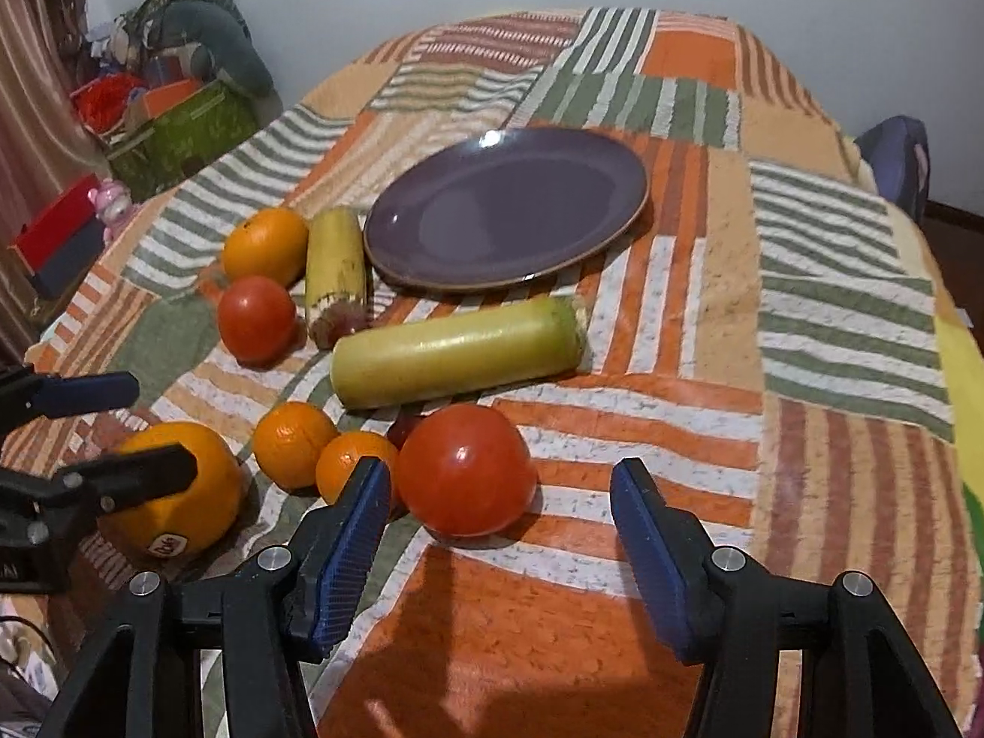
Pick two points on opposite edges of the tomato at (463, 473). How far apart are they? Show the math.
Actual size: about 4.3 cm
Edge pixels: (441, 409), (485, 534)
Apparent size = sqrt((485 - 441)^2 + (534 - 409)^2) = 133 px
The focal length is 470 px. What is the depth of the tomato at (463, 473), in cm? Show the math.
Depth = focal length * actual size / apparent size = 470 * 4.3 / 133 = 15.2 cm
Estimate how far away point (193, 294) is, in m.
0.288
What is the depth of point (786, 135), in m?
0.358
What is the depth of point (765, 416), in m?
0.170
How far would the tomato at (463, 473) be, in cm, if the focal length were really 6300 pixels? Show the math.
Depth = focal length * actual size / apparent size = 6300 * 4.3 / 133 = 203.7 cm
